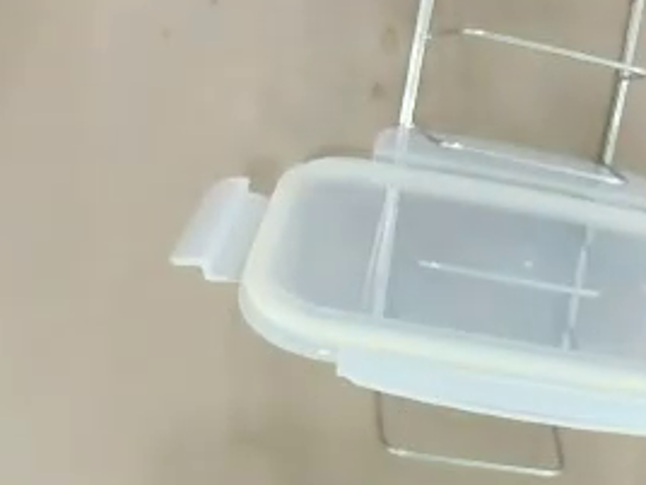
depth at the spot at (189,218) - 40 centimeters
the spot at (150,367) z-depth - 40 centimeters
line length the spot at (63,462) to the spot at (150,367) - 7 centimeters
distance from camera to the spot at (44,47) - 39 centimeters
the spot at (107,218) range from camera - 40 centimeters
the spot at (196,138) distance from viewpoint - 39 centimeters
viewer distance to the spot at (63,462) - 41 centimeters
